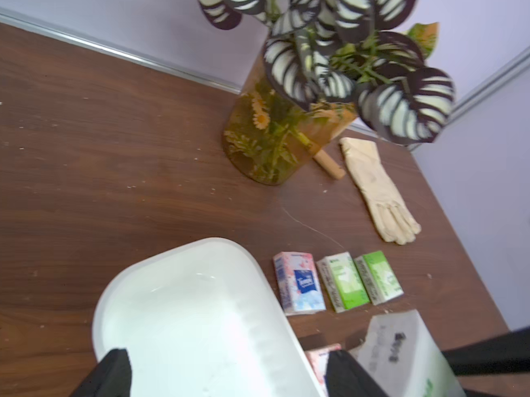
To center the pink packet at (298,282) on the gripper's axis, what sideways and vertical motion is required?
Right by 8.3cm, down by 16.2cm.

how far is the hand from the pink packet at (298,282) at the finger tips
Roughly 27.8cm.

